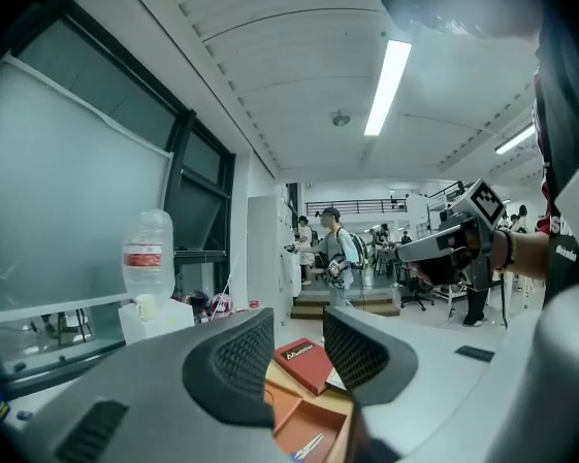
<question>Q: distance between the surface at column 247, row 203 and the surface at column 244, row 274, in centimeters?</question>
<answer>Approximately 93.4cm</answer>
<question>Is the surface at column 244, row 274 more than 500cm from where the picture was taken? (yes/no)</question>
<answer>No</answer>
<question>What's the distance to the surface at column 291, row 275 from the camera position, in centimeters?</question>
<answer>Approximately 248.9cm</answer>
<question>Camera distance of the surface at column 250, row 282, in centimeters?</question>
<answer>Approximately 190.3cm</answer>
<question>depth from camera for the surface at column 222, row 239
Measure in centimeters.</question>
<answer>Approximately 196.8cm</answer>
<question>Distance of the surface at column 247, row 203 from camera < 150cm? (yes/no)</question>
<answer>No</answer>
